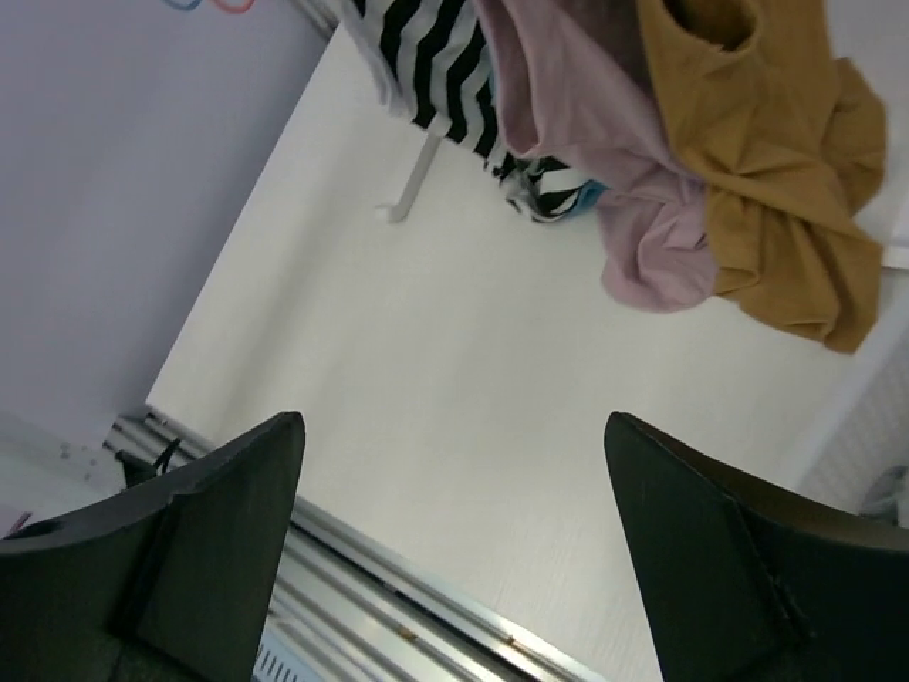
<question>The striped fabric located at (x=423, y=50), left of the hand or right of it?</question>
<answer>Left.</answer>
